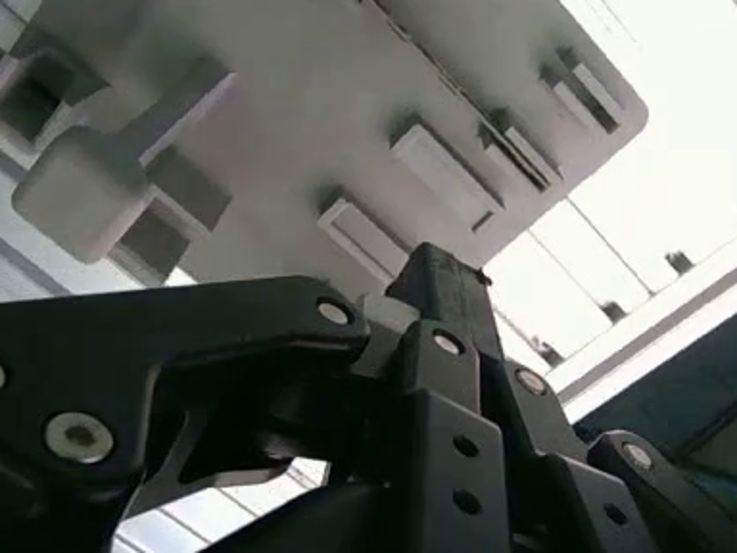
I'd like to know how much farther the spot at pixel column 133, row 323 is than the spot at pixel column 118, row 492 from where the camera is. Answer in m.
roughly 0.022 m
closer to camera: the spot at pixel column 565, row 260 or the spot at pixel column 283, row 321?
the spot at pixel column 283, row 321
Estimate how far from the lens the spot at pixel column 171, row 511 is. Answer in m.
roughly 0.459 m
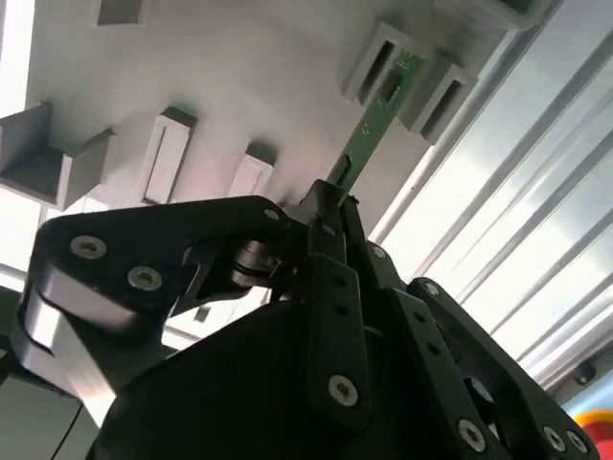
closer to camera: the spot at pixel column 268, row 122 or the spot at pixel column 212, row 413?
the spot at pixel column 212, row 413
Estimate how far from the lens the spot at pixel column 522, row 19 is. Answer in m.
roughly 0.144 m
